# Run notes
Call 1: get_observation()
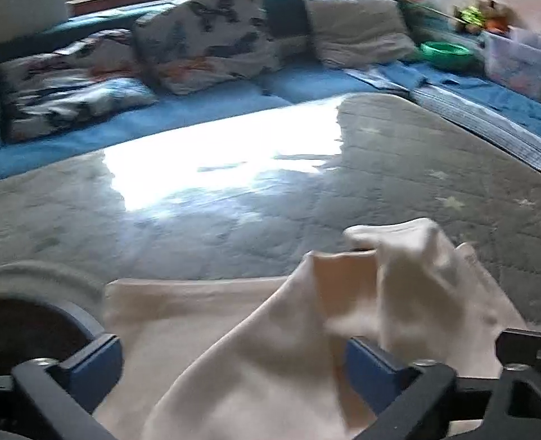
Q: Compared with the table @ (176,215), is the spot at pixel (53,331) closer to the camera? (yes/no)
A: Yes.
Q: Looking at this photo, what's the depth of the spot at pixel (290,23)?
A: About 202.1 centimetres.
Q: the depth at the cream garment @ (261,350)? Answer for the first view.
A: About 20.6 centimetres.
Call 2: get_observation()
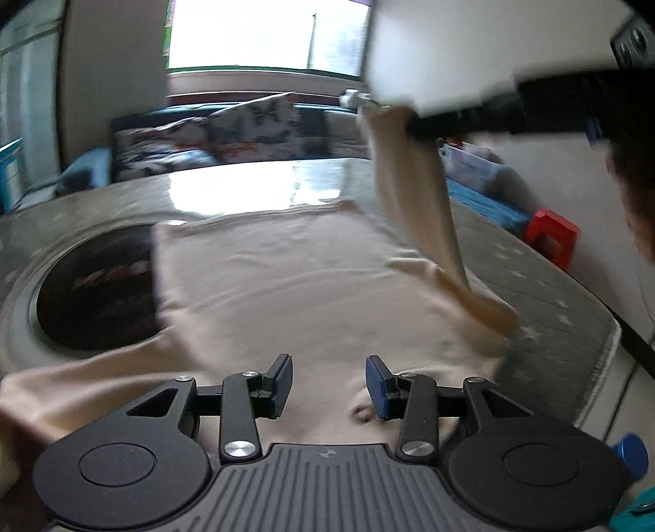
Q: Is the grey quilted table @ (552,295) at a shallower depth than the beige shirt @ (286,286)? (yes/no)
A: No.
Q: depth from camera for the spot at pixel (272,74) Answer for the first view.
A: About 189.5 centimetres.
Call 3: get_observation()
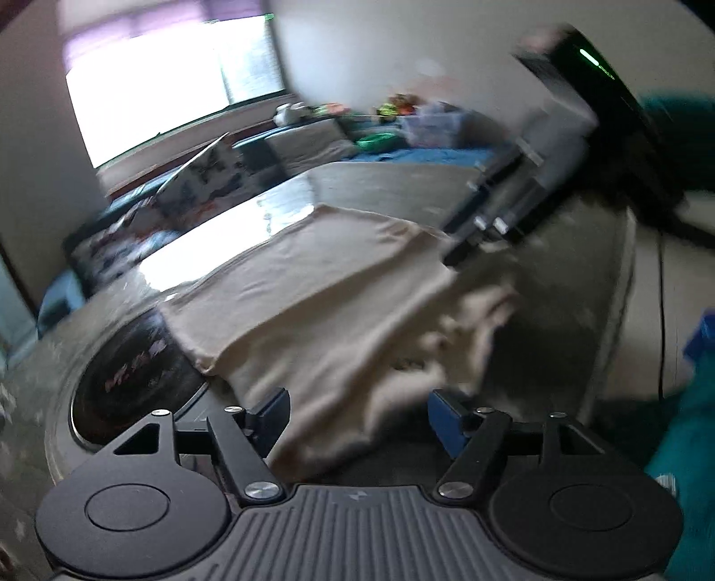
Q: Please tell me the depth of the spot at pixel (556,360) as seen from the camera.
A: About 19.7 centimetres.
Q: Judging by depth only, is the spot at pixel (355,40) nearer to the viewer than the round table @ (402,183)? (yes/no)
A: No.
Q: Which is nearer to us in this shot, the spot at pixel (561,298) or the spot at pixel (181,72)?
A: The spot at pixel (561,298).
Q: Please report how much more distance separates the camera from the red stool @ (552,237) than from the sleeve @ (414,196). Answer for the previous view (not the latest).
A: About 117.1 centimetres.
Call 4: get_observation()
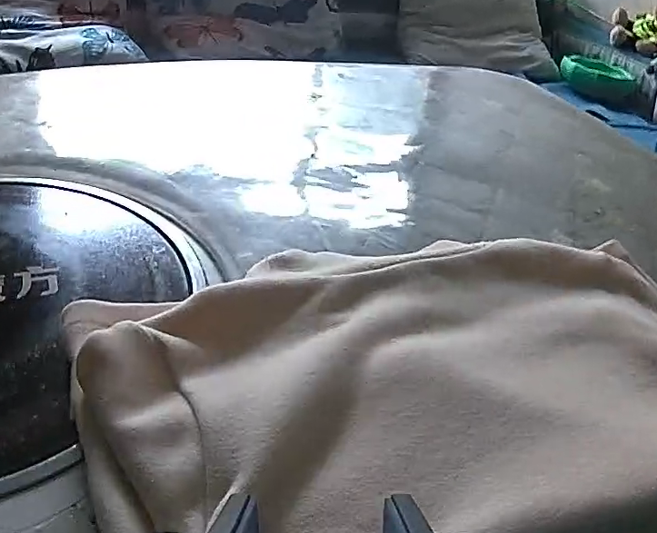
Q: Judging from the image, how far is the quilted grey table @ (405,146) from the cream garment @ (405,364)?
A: About 29.6 centimetres.
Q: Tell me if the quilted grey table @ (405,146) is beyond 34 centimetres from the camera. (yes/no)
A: Yes.
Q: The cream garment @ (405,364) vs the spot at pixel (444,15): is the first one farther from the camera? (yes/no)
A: No.
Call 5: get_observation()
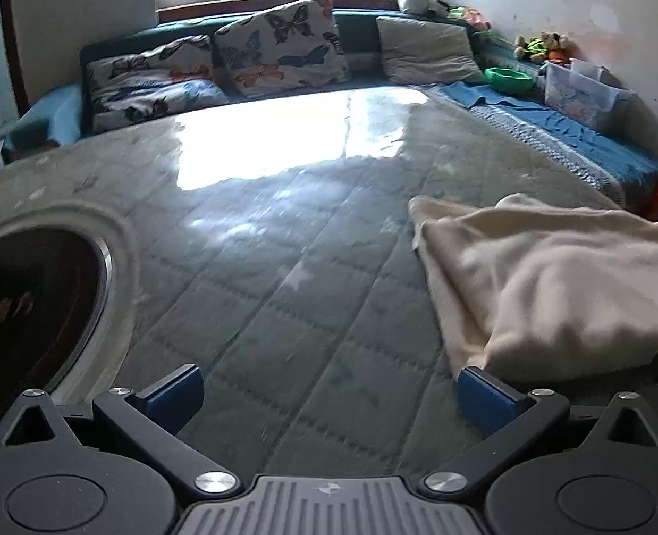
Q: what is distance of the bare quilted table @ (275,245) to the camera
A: About 27.2 centimetres.
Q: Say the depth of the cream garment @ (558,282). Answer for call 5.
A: About 21.0 centimetres.
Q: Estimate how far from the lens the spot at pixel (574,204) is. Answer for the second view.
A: About 142.8 centimetres.
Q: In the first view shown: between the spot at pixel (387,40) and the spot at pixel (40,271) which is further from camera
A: The spot at pixel (387,40).
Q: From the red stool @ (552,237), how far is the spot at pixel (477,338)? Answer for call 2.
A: About 163.5 centimetres.
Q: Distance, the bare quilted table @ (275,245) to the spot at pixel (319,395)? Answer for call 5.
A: About 12.0 centimetres.
